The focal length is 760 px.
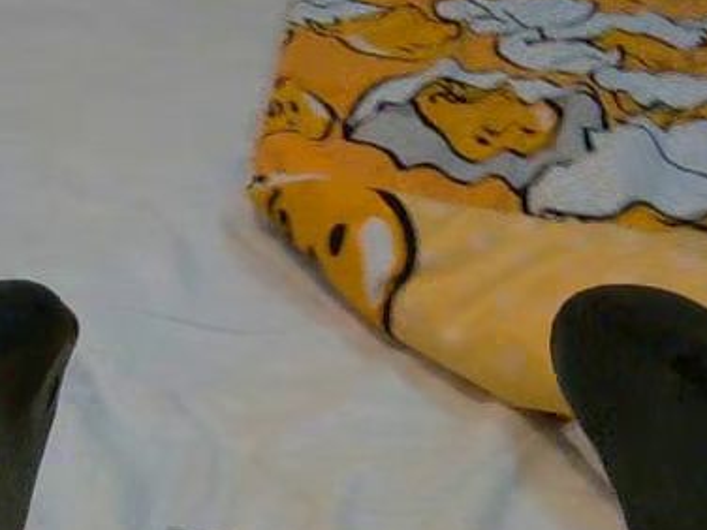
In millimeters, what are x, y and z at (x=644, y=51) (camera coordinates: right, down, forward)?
(244, -182, 685)

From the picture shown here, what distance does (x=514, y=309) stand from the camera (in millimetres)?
307

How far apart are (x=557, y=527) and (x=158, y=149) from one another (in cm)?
34.2

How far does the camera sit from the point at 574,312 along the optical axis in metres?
0.106

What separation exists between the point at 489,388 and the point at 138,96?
384 millimetres

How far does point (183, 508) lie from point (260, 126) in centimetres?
30.3

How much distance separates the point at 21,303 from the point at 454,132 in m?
0.437

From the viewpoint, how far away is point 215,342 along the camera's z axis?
1.075 ft

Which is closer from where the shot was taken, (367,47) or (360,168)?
(360,168)

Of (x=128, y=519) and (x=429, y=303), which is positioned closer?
(x=128, y=519)

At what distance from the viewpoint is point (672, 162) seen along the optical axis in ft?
1.605

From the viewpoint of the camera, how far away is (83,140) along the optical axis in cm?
49.9

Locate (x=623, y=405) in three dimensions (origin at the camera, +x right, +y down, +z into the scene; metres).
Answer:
(0.031, 0.016, 0.094)

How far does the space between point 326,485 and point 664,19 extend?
667 mm

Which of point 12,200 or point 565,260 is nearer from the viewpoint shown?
point 565,260

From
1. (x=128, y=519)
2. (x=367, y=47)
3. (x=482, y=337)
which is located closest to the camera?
(x=128, y=519)

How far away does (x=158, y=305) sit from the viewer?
1.140ft

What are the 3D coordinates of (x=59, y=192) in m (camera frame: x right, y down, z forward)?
(-0.173, -0.042, 0.435)

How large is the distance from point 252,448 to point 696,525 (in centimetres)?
21.3

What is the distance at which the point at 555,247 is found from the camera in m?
0.335

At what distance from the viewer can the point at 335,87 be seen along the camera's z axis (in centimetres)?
56.9

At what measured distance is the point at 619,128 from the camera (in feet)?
1.724

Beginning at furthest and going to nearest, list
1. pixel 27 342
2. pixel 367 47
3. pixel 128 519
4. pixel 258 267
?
pixel 367 47 > pixel 258 267 > pixel 128 519 > pixel 27 342
